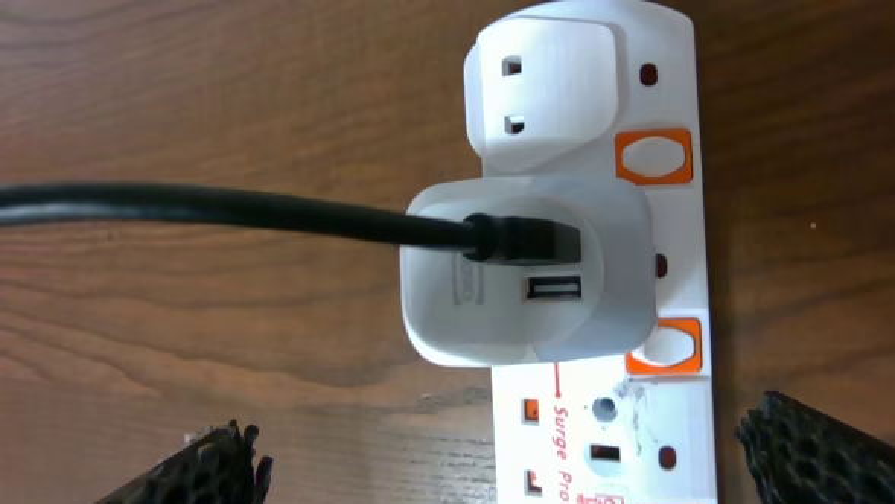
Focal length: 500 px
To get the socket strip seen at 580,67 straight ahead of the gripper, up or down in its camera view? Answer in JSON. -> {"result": "up"}
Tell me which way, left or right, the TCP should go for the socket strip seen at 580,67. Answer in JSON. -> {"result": "right"}
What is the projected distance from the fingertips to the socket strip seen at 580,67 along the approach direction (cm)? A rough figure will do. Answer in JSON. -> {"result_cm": 8}
